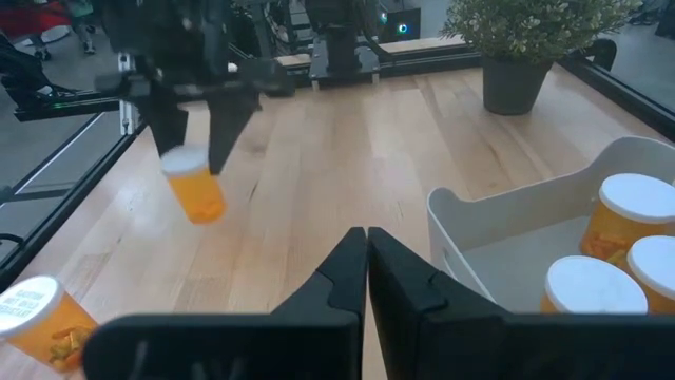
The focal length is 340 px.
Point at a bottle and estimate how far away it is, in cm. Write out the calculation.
Pixel: (195, 189)
Opposite edges: (179, 146), (207, 223)
Size in pixels = sqrt((207 - 179)^2 + (223 - 146)^2) = 82 px
Actual size ≈ 7.9 cm
Depth = focal length * actual size / size in pixels = 340 * 7.9 / 82 = 32.8 cm
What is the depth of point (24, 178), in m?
2.22
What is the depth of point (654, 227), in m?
0.23
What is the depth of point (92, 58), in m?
3.43
